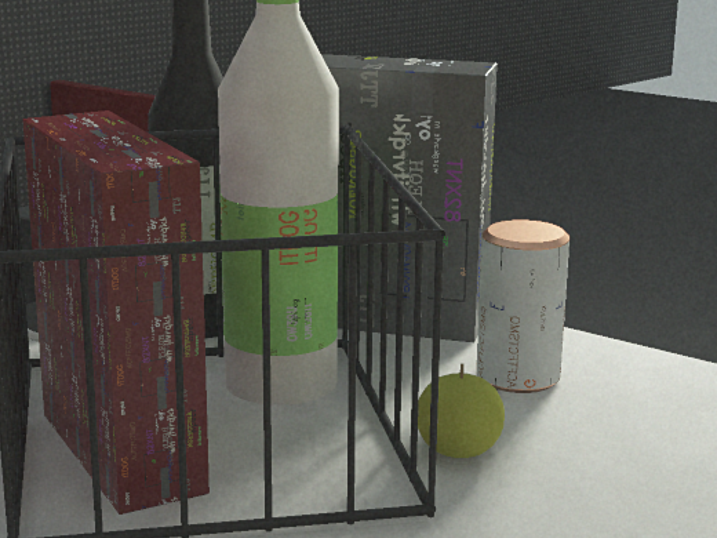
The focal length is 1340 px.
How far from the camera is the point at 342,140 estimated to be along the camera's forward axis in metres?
1.104

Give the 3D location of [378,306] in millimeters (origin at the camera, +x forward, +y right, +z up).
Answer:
(1143, 17, -32)

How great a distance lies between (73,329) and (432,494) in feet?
0.845

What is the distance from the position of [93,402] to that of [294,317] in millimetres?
239

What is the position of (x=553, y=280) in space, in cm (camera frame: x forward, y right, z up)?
(100.7, 14.6, -0.9)

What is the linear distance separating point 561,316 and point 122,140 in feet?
1.224

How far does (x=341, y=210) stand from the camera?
3.687 ft

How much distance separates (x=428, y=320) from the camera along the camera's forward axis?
113.5 cm

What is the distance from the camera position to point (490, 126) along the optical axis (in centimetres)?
110.7

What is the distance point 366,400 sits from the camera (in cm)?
101.7

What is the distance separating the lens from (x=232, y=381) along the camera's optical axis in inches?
40.21

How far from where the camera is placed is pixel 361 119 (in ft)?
3.592

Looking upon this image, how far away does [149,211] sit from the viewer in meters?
0.794

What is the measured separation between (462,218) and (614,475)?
0.279 metres

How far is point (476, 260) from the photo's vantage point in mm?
1108

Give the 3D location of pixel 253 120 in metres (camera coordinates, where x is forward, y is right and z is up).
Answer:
(0.940, -0.074, 0.104)

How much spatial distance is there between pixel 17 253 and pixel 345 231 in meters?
0.386
